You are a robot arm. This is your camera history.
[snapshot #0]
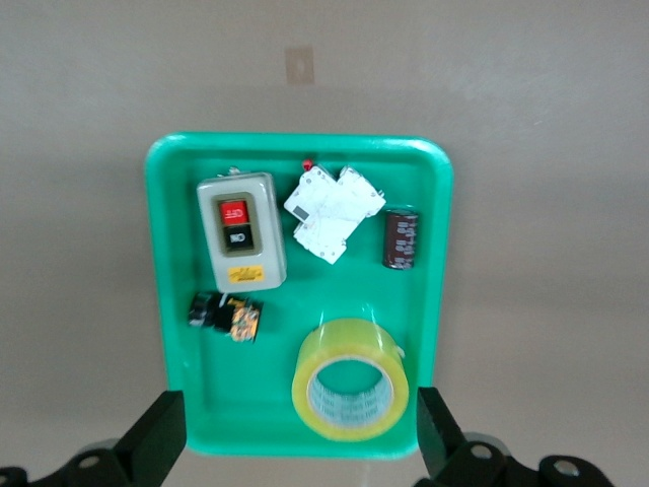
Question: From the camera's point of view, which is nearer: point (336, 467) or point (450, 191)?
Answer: point (450, 191)

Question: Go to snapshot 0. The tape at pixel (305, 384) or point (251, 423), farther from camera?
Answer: point (251, 423)

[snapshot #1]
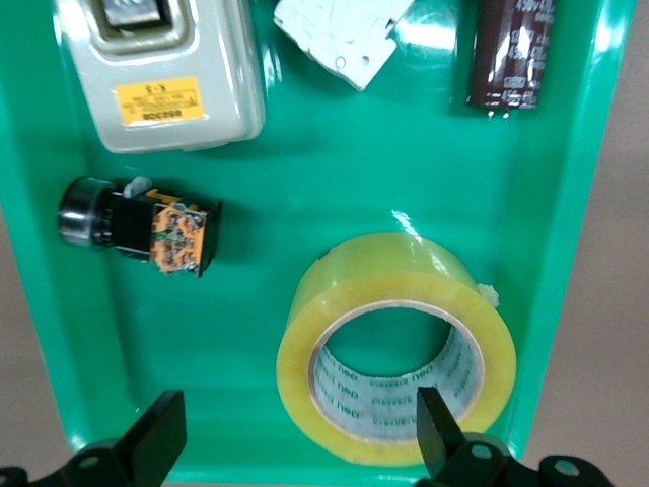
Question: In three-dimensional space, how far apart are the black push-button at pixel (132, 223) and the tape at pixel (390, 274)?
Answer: 119 mm

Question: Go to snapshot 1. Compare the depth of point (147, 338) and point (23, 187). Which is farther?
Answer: point (147, 338)

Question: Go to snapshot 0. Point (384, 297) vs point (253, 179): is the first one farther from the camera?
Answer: yes

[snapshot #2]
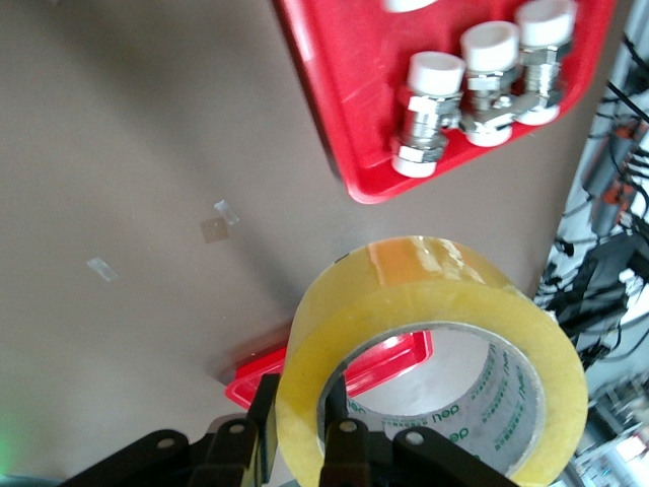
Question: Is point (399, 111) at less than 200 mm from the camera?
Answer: no

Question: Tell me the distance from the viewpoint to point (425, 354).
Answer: 750 mm

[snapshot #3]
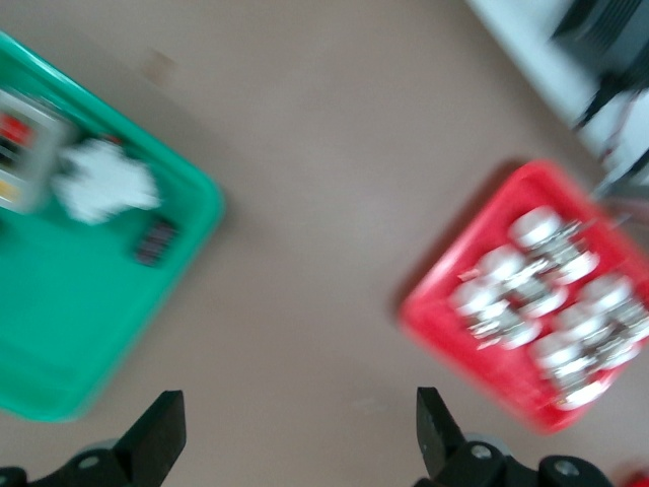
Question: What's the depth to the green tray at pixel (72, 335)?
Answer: 443 mm

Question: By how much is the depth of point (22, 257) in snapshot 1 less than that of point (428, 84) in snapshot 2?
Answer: 124 mm

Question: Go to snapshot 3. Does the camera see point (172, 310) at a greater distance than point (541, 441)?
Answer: no

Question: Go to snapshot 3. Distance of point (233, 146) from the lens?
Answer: 424 mm

